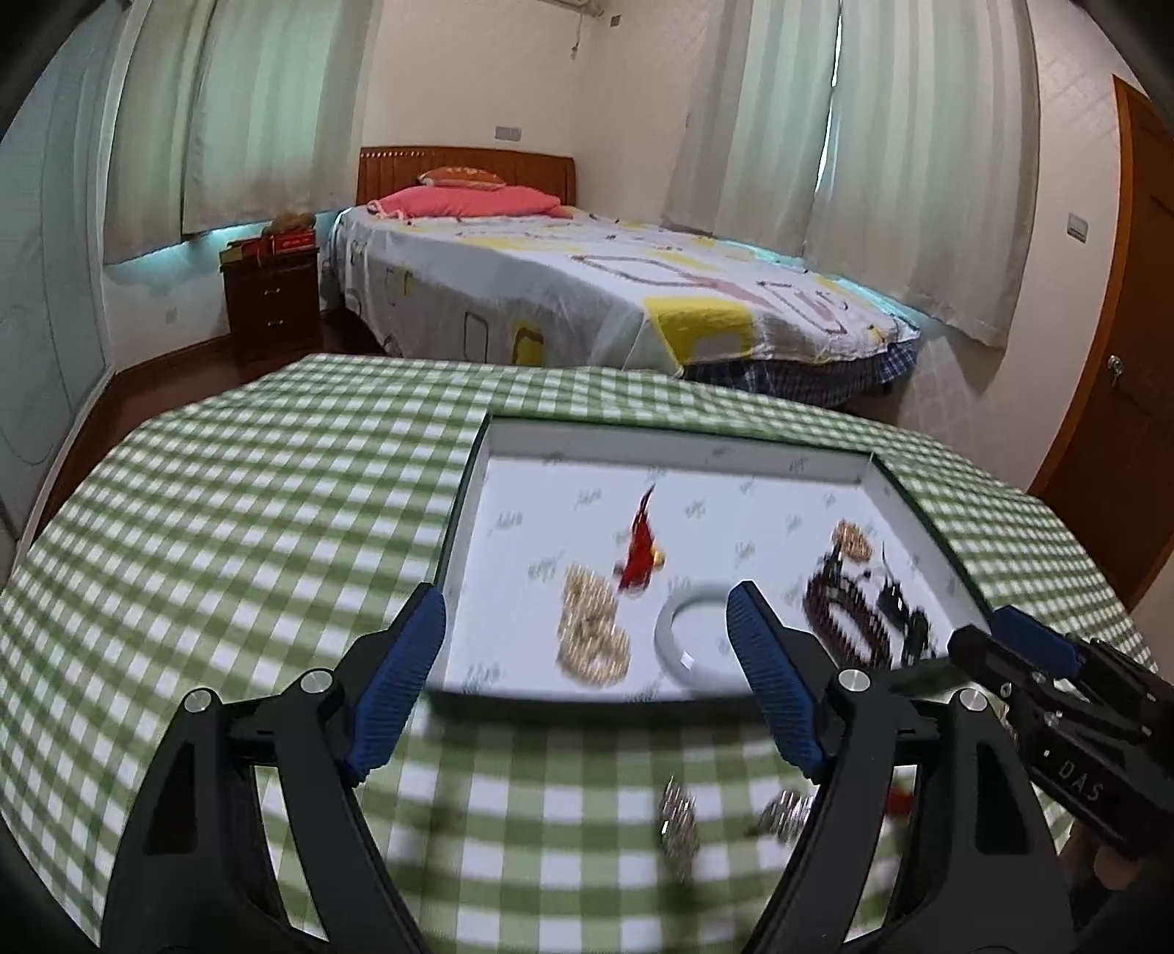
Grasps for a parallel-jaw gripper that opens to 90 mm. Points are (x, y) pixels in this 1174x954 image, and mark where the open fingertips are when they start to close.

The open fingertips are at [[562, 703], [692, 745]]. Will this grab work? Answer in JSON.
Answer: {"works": false, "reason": "finger_hits_object"}

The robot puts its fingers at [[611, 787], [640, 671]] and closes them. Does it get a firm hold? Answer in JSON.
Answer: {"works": true}

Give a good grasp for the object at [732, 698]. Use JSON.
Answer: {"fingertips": [[585, 781], [602, 675]]}

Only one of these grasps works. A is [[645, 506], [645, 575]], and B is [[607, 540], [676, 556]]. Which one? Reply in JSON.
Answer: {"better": "B", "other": "slips"}

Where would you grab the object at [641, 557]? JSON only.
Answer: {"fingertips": [[609, 542], [674, 556]]}

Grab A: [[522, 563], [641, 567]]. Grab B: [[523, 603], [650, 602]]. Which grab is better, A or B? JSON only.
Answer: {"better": "B", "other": "misses"}

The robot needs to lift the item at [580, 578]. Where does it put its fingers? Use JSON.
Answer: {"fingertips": [[540, 625], [648, 632]]}

